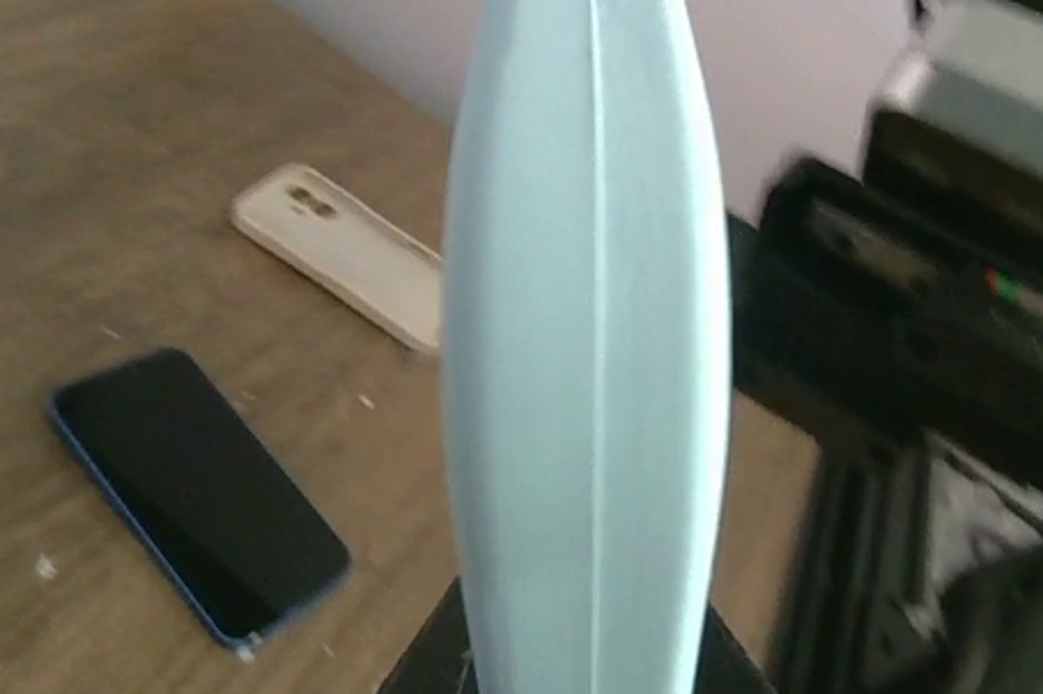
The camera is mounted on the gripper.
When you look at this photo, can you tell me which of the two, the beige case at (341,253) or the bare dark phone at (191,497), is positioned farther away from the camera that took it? beige case
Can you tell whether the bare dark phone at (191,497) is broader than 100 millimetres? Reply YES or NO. NO.
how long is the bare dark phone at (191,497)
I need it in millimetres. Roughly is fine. 147
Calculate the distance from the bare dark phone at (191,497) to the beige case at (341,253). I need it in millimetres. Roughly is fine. 200
